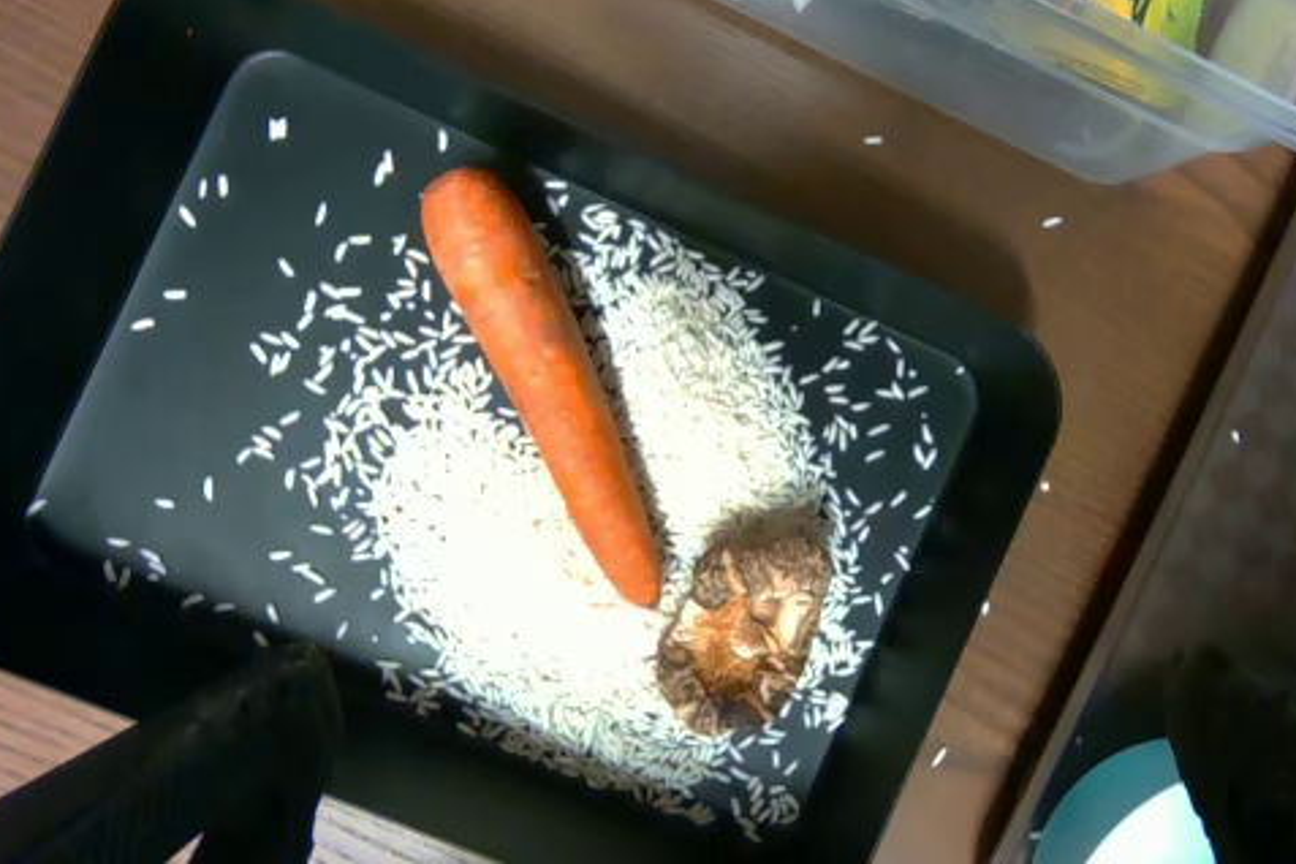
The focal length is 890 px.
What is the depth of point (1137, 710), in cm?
28.6
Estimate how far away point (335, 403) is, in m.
0.263
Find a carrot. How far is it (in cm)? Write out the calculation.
Pixel: (482, 237)
Endpoints: (445, 174), (659, 571)
Apparent span = sqrt((659 - 445)^2 + (571 - 174)^2) = 451 px
Actual span ≈ 12.7 cm
Depth = focal length * actual span / apparent span = 890 * 12.7 / 451 = 25.1 cm
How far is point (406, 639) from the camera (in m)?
0.265
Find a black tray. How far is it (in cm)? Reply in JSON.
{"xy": [88, 411], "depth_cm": 25.6}
